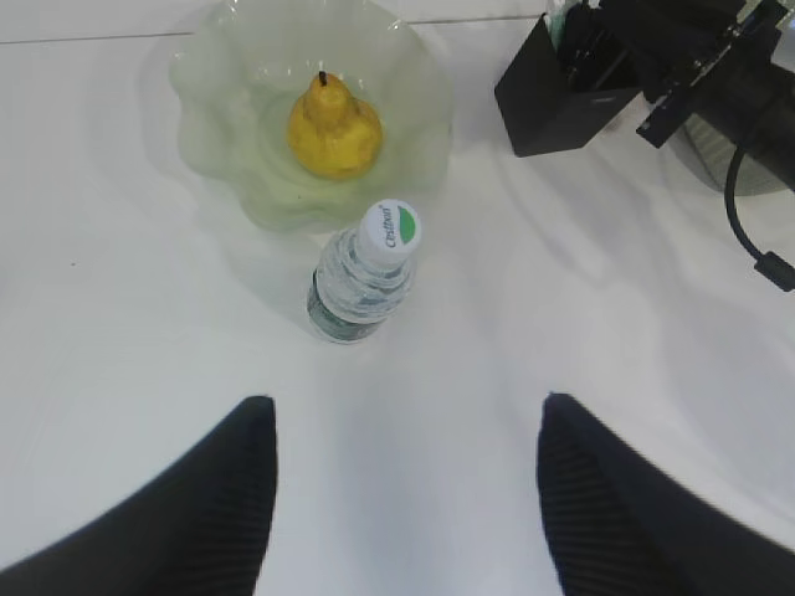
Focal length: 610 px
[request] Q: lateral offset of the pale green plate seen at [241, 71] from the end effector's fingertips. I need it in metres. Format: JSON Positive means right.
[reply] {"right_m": -0.133}
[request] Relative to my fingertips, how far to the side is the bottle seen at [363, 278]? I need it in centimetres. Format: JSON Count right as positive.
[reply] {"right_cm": -2.4}
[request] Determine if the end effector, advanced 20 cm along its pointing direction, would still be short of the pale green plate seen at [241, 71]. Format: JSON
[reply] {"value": true}
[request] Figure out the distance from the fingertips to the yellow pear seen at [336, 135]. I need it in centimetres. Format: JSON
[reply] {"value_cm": 36.8}
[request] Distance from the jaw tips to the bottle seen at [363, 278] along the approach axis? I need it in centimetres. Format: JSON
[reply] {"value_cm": 22.2}
